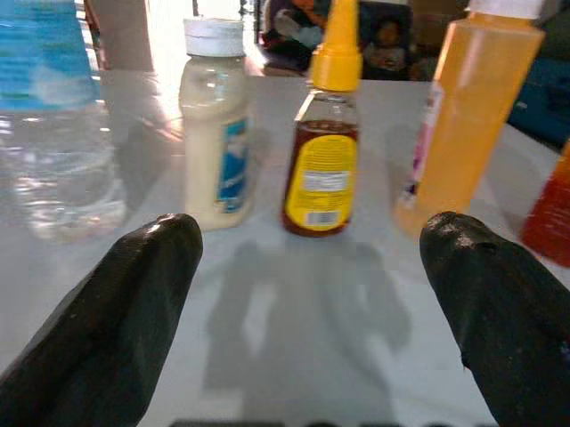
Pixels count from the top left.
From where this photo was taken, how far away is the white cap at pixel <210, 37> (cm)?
20.4 cm

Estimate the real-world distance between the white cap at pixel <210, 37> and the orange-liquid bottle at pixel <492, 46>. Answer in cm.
16.1 cm

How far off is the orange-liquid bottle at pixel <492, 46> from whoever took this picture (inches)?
8.2 in

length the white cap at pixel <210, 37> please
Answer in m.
0.033 m

